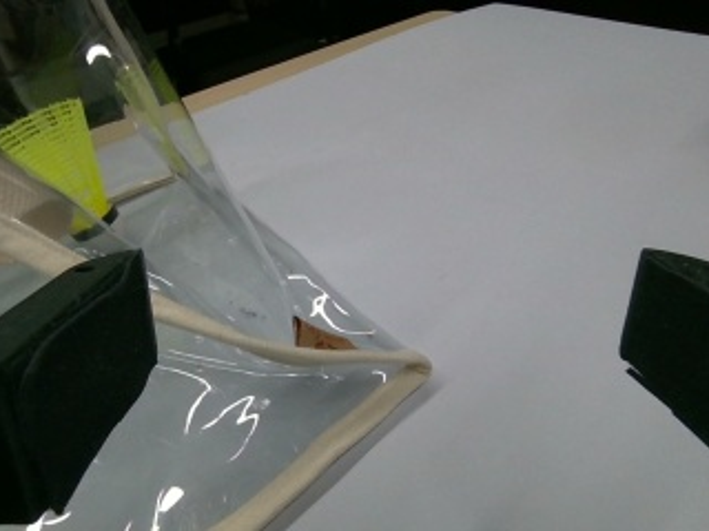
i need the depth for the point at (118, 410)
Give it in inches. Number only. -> 3.1
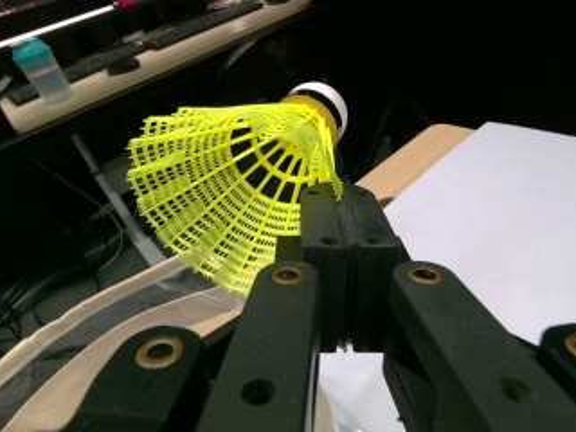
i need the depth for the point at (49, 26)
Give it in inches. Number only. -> 60.5
